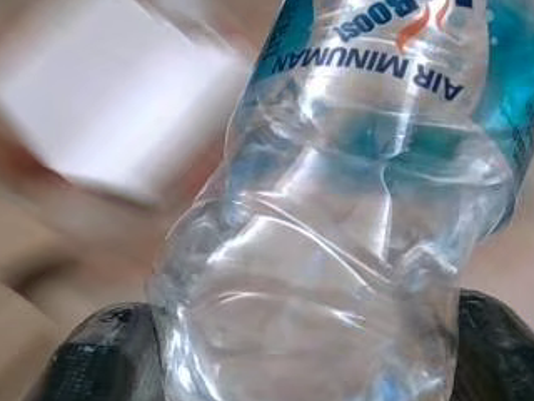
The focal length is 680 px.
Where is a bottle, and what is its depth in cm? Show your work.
Position in the image: (382, 192)
Edge pixels: (212, 179), (460, 267)
Apparent size = √((460 - 212)² + (267 - 179)²) = 263 px
Actual size ≈ 4.0 cm
Depth = focal length · actual size / apparent size = 680 · 4.0 / 263 = 10.3 cm
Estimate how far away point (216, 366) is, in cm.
9.2
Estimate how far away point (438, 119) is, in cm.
9.8
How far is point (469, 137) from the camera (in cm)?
9.9
